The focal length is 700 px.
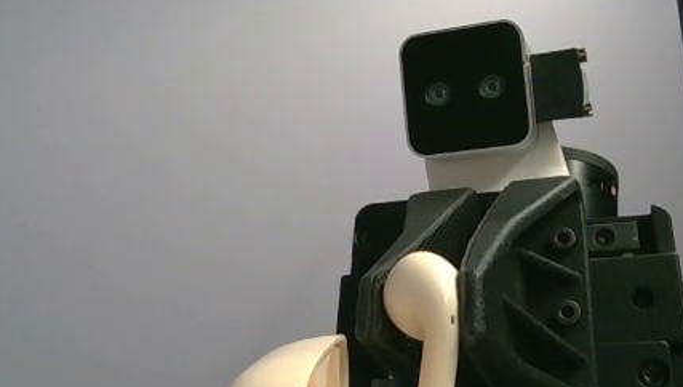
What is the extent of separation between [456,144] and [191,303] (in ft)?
1.60

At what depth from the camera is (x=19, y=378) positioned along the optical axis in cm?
65.9

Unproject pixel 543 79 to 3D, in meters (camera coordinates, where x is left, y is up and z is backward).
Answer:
(-0.066, 0.038, -0.223)

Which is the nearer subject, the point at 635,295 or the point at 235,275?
the point at 635,295

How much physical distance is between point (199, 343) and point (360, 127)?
0.25 m

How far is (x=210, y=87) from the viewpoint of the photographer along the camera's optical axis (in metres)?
0.68

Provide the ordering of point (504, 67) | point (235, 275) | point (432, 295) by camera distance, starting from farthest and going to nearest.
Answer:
point (235, 275) → point (504, 67) → point (432, 295)

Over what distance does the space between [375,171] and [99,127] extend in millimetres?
260

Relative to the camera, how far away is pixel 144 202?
670 millimetres

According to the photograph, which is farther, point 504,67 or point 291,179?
point 291,179

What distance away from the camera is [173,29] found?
2.237 ft

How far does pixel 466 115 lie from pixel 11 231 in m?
0.56

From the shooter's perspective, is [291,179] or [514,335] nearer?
[514,335]

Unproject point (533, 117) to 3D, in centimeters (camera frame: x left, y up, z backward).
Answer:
(-6.2, 2.4, -21.8)

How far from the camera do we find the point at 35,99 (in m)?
0.68

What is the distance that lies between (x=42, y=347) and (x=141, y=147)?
20.2 centimetres

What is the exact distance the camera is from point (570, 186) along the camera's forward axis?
7.11 inches

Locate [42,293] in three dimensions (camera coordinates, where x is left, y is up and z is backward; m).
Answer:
(0.270, -0.091, -0.664)

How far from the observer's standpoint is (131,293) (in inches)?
26.16

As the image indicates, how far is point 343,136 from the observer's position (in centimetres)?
67.5

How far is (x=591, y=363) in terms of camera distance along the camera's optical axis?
0.561 feet

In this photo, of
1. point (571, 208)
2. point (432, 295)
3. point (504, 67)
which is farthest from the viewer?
point (504, 67)

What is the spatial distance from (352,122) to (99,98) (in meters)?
0.24
